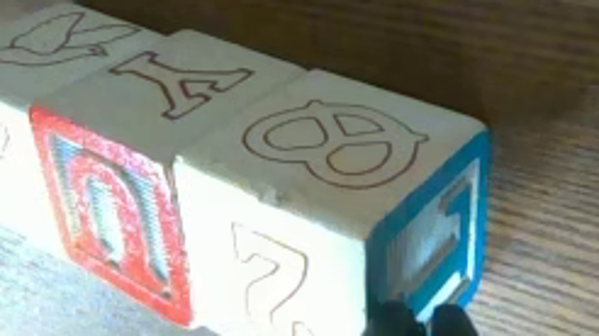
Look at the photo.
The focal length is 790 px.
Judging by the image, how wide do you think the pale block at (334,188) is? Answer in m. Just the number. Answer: 0.046
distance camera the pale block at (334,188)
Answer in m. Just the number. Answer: 0.095
